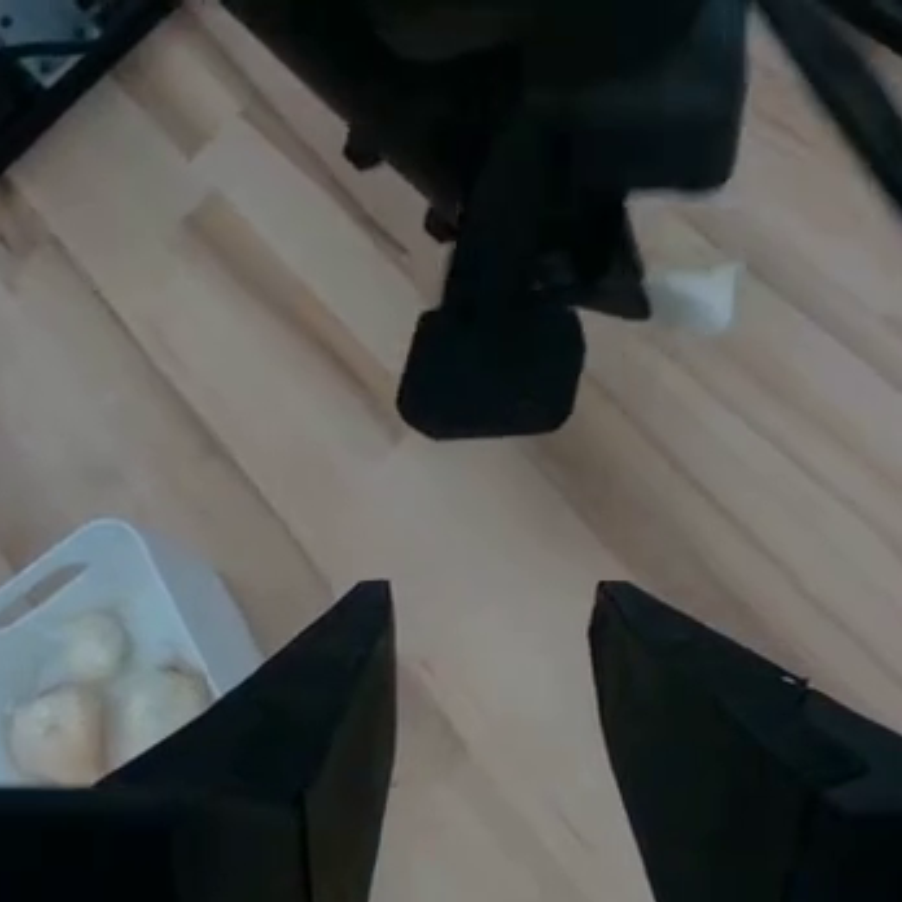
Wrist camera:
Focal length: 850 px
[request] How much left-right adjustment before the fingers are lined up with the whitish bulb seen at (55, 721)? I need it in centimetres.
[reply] 18.5 cm left
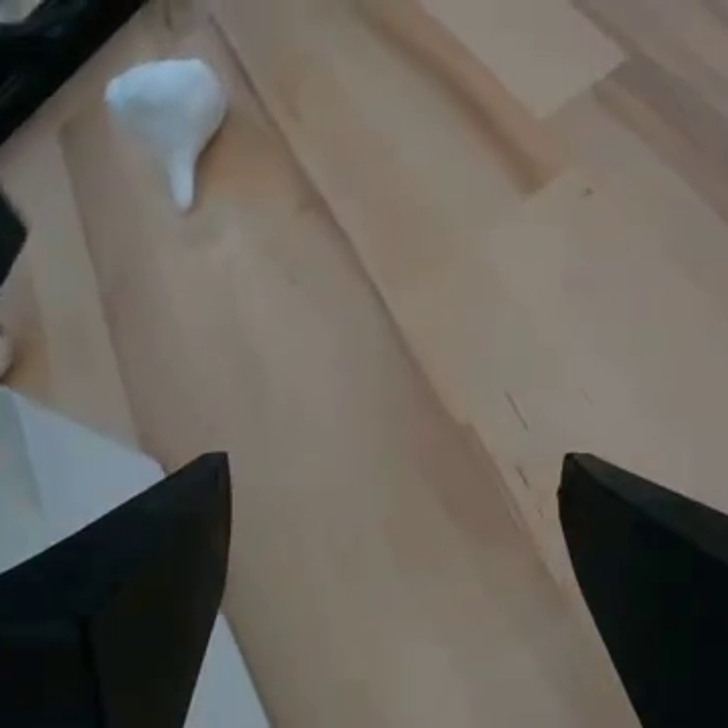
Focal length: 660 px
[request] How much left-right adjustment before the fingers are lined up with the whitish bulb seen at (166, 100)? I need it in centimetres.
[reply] 10.1 cm left
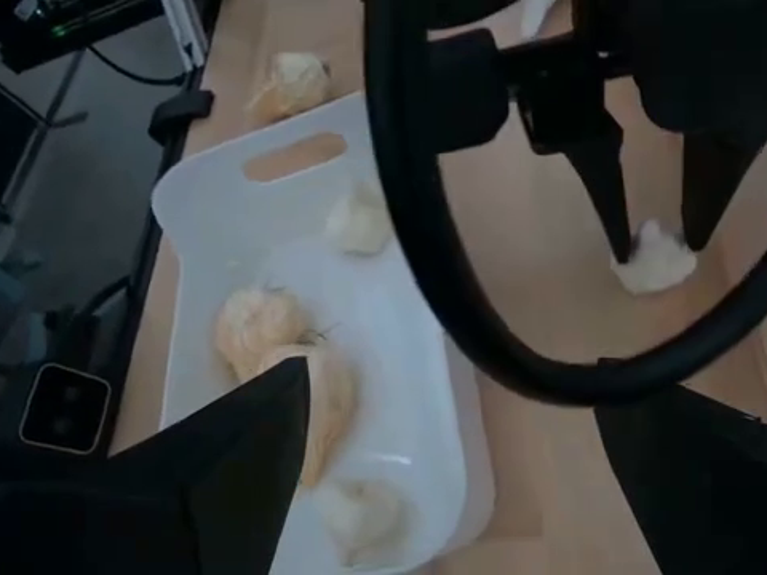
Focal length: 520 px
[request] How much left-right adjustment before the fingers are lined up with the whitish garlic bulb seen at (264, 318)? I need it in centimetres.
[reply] 8.1 cm left
